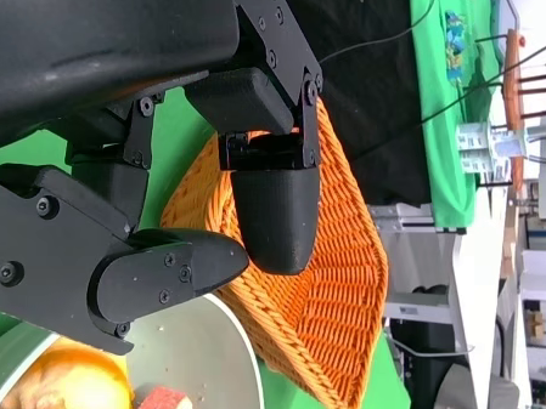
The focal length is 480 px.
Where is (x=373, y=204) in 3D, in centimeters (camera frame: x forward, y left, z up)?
(106.2, -22.0, 0.1)

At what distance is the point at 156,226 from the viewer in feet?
1.204

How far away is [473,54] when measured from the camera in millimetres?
1088

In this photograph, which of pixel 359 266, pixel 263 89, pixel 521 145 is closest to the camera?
pixel 263 89

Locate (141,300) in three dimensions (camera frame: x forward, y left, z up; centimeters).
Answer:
(9.5, 2.7, -1.9)

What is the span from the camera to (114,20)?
6.2 centimetres

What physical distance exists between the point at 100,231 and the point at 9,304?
0.020 meters

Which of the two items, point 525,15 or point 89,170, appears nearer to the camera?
point 89,170

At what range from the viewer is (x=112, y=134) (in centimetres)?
10.8

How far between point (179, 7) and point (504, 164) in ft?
3.368

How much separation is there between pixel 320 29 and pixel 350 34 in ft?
0.183

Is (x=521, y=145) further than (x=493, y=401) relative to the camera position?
No

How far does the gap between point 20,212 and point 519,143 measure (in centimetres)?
99.8

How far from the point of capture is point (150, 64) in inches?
2.68

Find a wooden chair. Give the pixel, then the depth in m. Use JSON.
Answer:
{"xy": [528, 85], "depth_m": 1.097}

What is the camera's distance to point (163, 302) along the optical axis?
3.99 inches

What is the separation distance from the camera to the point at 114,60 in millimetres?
62

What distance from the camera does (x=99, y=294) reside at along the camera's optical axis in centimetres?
8.5
